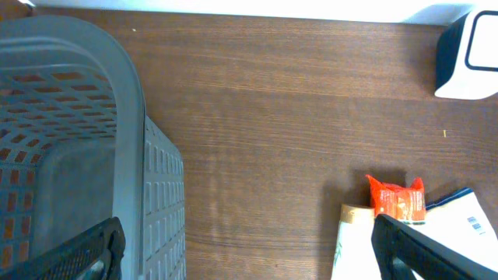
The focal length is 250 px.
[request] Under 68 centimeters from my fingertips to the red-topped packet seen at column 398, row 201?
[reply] yes
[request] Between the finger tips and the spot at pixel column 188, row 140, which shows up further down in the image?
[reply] the finger tips
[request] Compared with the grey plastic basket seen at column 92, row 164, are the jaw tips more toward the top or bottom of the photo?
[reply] bottom
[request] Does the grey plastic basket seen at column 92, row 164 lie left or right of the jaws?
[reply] left
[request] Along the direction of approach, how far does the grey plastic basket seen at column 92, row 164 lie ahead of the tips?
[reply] 30 centimeters
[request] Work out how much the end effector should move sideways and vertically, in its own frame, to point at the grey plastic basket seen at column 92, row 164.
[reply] left 27 centimeters, down 15 centimeters
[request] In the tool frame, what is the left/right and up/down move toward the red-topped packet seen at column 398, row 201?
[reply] right 22 centimeters, down 18 centimeters
